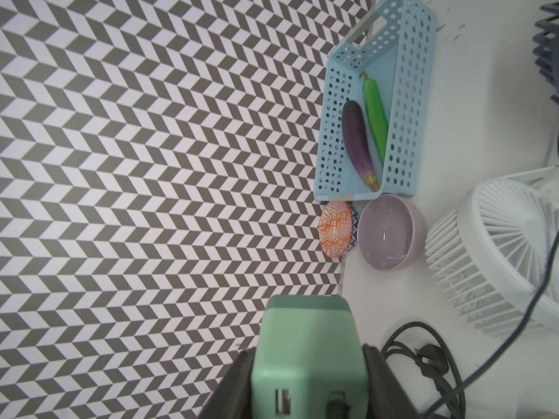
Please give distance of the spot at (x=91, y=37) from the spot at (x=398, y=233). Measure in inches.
22.0

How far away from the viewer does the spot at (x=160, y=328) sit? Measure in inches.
17.1

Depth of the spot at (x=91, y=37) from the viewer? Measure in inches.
14.2

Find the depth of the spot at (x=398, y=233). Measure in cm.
38.9

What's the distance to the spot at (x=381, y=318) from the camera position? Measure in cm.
41.0

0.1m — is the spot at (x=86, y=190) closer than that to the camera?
Nope.

